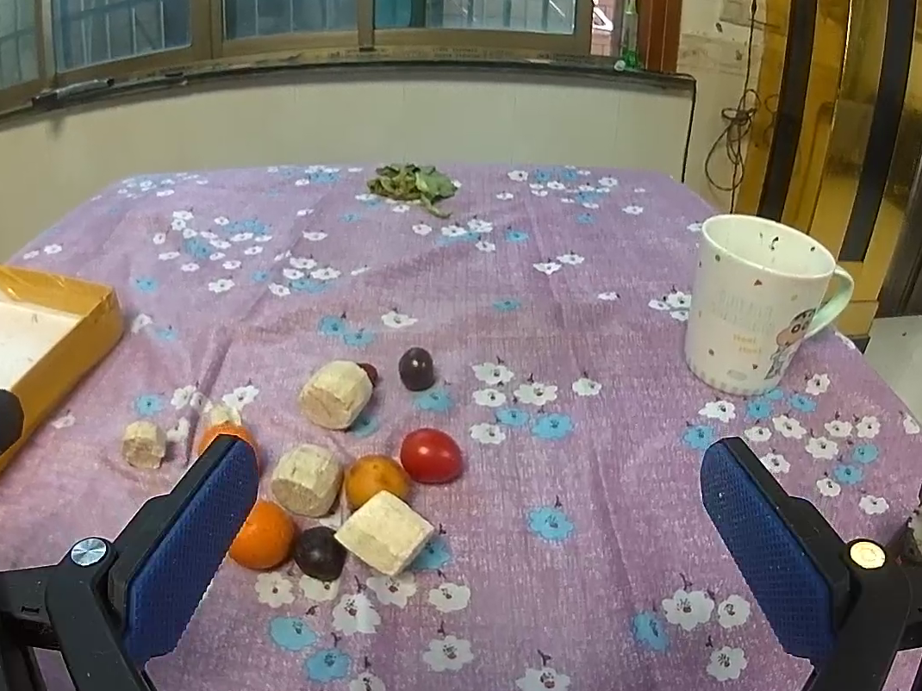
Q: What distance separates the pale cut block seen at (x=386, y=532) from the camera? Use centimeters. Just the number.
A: 21.1
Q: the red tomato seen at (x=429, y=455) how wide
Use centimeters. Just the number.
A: 3.2
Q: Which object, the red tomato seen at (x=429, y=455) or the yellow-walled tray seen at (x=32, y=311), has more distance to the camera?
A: yellow-walled tray
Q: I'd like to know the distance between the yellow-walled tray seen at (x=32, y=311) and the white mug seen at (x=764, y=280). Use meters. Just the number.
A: 0.608
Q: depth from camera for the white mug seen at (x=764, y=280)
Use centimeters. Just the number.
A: 28.8
